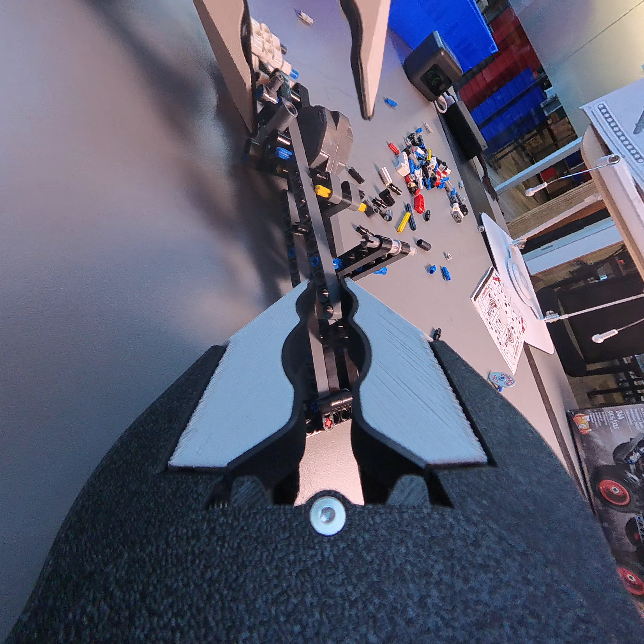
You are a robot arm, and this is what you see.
Seen from the camera, the spot at 156,452 lies at a depth of 6.7 centimeters.
The distance from the camera to the spot at 357,404 is 7.5 centimeters.
Along the camera's viewing axis, the spot at 136,258 is 13.1 centimeters out.
The real-world distance between the spot at 151,512 and the spot at 136,258 is approximately 10.6 centimeters.
Measured from the camera, the spot at 110,283 is 12.2 centimeters away.
Of the spot at 119,411 and the spot at 151,512, the one farther from the camera is the spot at 119,411.
Along the camera's viewing axis, the spot at 94,218 is 12.5 centimeters out.
The Euclidean distance from the spot at 94,218 to the spot at 119,411 measures 7.5 centimeters.
